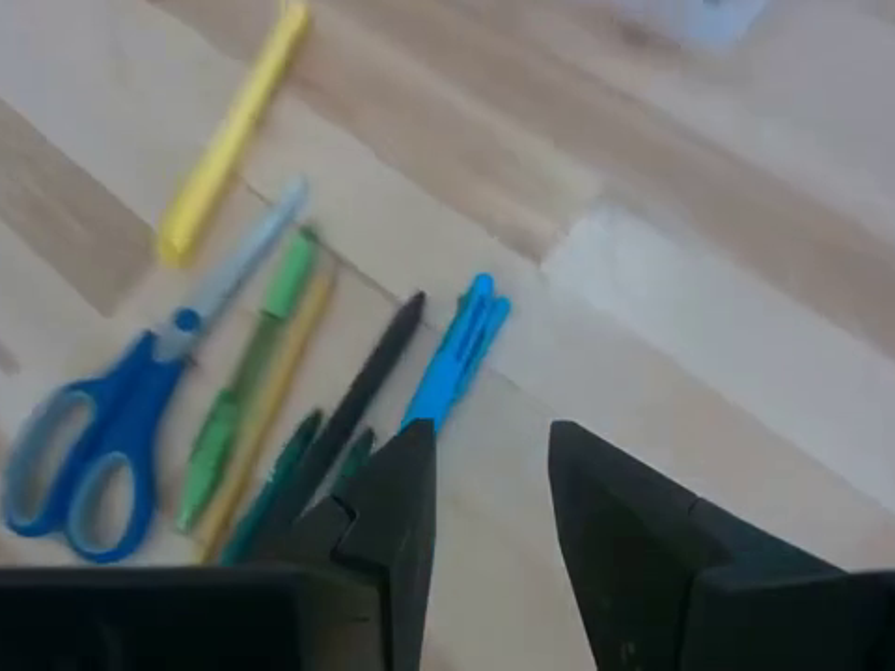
Query: If a cloth is pulled across the picture starting from the left edge, which gets covered first: the green pen at (230, 407) or the blue pen at (481, 315)? Return JSON.
Result: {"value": "the green pen"}
Query: Which border of the image, right or left, is farther from the green pen at (230, 407)? Return JSON.
Result: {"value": "right"}
